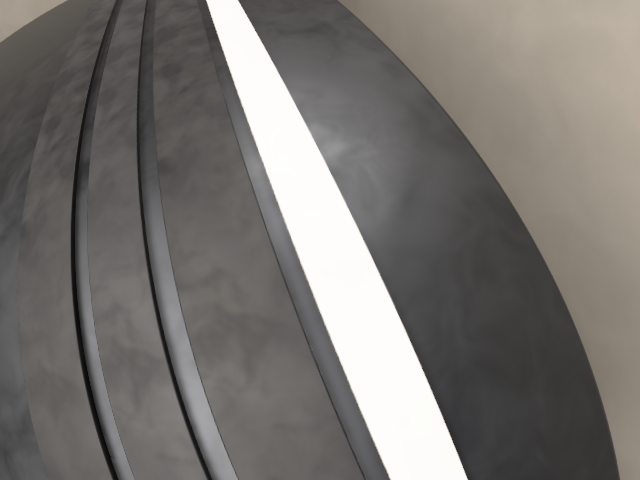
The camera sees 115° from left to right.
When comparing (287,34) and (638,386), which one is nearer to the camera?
(287,34)

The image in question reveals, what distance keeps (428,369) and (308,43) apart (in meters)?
0.391

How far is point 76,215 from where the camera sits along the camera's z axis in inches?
9.76

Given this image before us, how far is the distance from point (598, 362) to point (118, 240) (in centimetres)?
128.2

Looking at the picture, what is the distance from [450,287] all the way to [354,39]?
1.111ft

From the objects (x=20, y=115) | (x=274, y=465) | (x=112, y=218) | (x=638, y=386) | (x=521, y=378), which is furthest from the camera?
(x=638, y=386)

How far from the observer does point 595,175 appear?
2.054 ft

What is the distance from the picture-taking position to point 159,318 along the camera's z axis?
21.0 centimetres

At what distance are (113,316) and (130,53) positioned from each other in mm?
379

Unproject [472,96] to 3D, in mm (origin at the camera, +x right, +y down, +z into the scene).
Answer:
(564, -530, 999)

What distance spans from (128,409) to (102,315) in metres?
0.076

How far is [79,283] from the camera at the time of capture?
0.221 meters

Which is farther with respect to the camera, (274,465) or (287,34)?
(287,34)

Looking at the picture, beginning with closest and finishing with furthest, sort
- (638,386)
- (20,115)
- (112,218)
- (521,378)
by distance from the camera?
(521,378)
(112,218)
(20,115)
(638,386)

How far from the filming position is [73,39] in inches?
16.14

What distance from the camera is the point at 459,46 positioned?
93.9 cm

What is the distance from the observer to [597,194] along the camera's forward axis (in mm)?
637

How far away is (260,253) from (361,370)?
109 millimetres

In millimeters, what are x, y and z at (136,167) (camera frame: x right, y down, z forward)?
(-174, -69, 261)

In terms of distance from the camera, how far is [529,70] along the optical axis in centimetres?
70.9

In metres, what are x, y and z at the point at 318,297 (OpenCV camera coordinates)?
(-0.001, 0.040, 0.218)

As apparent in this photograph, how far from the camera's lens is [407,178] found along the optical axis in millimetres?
271

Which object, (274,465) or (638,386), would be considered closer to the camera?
(274,465)
